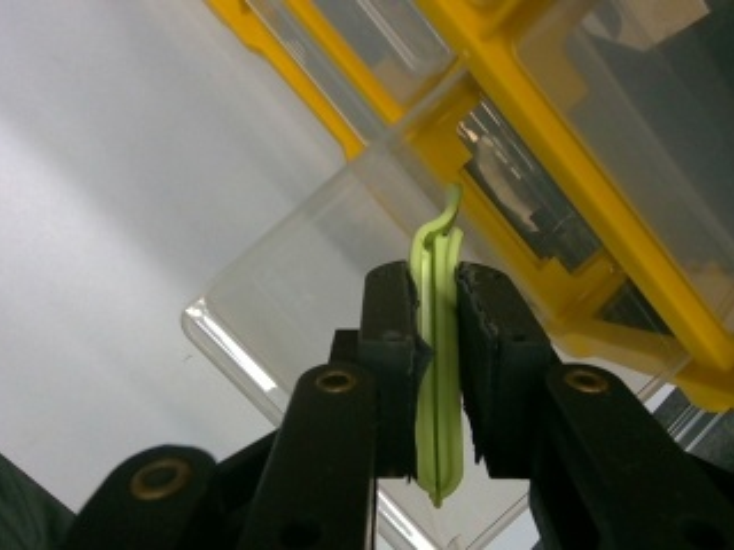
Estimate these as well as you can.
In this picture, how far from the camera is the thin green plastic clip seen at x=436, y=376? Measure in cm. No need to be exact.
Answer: about 9 cm
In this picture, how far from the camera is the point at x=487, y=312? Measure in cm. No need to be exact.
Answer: about 8 cm
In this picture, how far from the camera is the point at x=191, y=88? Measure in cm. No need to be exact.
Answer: about 33 cm
